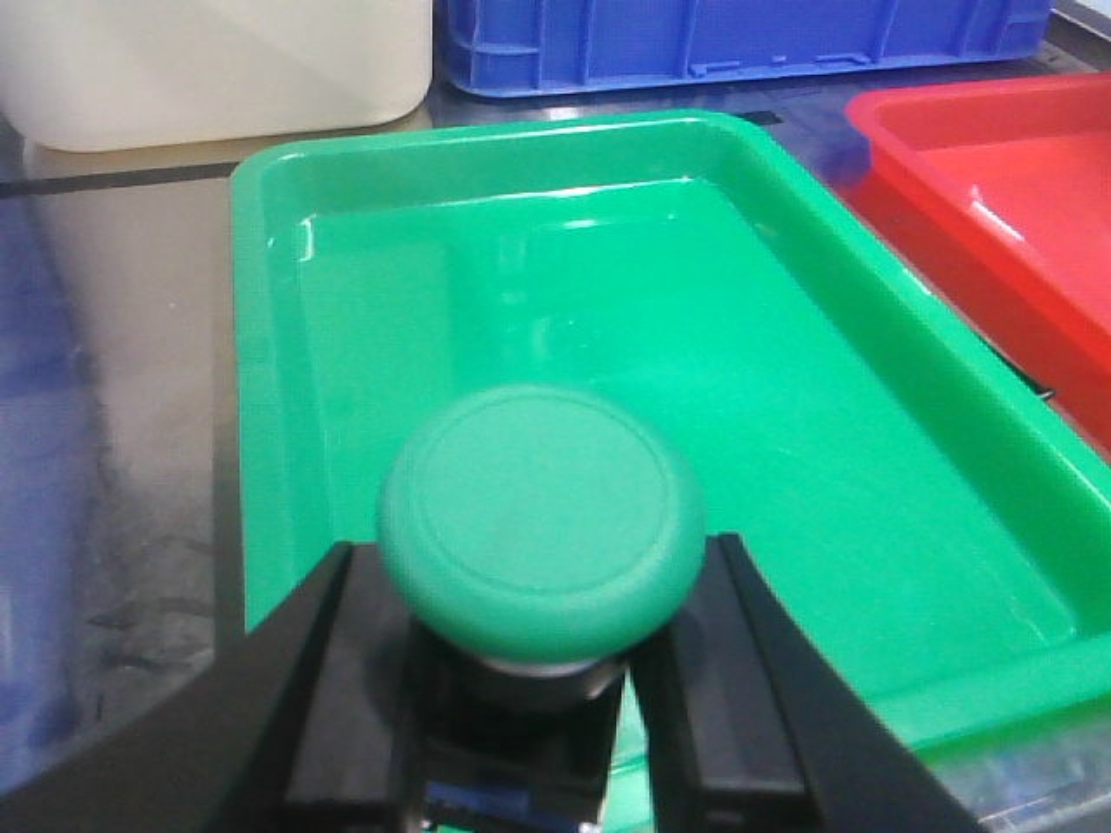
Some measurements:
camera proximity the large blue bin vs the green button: The green button.
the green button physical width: 3.3 centimeters.
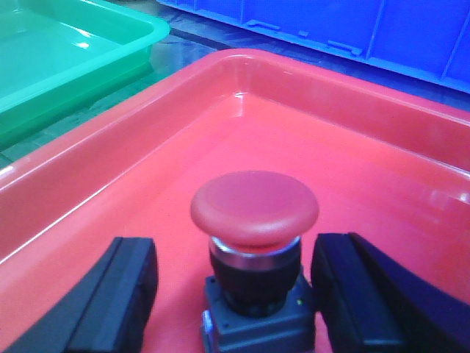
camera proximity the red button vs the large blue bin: The red button.
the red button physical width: 3.6 centimeters.
